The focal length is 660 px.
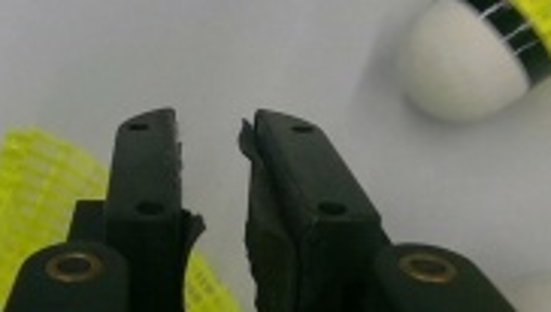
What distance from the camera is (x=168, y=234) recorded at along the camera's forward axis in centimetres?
8.3

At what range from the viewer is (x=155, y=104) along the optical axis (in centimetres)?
16.2

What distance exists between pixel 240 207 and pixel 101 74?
1.96 inches

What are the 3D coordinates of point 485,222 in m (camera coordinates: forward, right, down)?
(0.154, 0.046, 0.015)

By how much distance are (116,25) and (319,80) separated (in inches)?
2.11

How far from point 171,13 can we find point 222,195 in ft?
0.16

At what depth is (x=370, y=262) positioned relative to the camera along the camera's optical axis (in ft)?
0.27

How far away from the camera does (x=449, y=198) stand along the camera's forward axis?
0.510ft

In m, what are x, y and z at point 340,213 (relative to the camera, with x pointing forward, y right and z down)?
(0.087, 0.008, 0.008)

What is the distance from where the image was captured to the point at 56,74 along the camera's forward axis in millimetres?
164

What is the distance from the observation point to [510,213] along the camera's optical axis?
0.507ft

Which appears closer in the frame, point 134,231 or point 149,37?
point 134,231

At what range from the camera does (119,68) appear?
0.16m

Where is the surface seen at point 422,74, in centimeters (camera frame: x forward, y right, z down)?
(14.5, 3.0, -1.7)

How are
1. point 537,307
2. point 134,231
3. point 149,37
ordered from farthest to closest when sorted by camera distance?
point 149,37 → point 537,307 → point 134,231

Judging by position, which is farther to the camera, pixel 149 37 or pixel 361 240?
pixel 149 37

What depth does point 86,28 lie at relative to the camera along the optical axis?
0.550 feet

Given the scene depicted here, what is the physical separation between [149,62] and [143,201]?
8.5cm

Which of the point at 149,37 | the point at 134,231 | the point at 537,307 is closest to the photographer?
the point at 134,231

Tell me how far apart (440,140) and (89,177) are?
0.08 m

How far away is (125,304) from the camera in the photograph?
70 mm

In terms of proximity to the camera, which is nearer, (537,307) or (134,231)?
(134,231)
